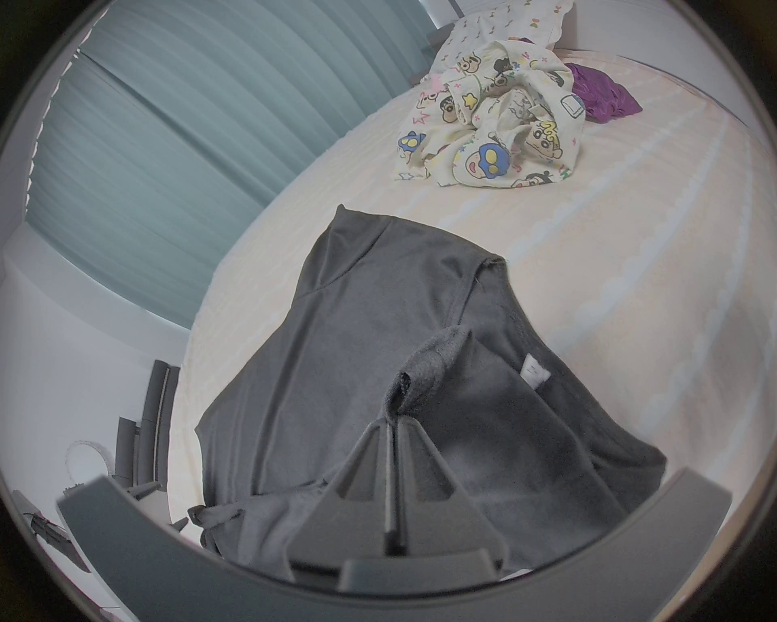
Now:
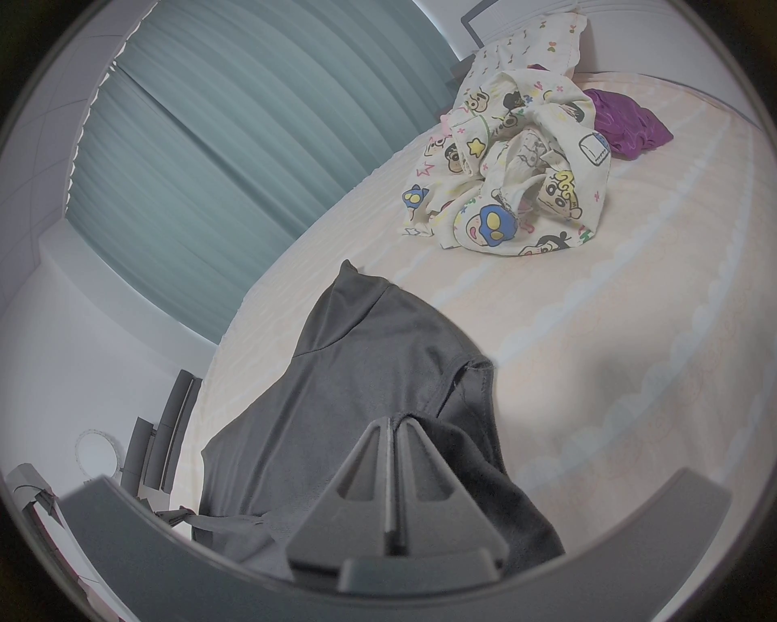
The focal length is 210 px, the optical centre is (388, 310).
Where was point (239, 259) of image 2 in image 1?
[207, 235]
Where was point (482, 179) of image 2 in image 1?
[474, 128]
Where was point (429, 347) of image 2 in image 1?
[445, 258]
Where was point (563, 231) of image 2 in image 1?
[546, 170]
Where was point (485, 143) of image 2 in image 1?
[477, 98]
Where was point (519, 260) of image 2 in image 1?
[511, 191]
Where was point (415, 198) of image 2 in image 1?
[413, 142]
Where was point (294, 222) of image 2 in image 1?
[264, 191]
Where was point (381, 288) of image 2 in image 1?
[385, 222]
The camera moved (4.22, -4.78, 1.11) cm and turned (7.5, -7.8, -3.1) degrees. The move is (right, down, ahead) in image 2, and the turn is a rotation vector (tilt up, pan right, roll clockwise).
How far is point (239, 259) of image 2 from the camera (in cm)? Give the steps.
In image 1: (207, 235)
Lens distortion: too large to triangulate
Depth ≈ 145.5 cm
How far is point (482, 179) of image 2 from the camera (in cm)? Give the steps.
In image 1: (474, 128)
Lens distortion: too large to triangulate
Depth ≈ 20.8 cm
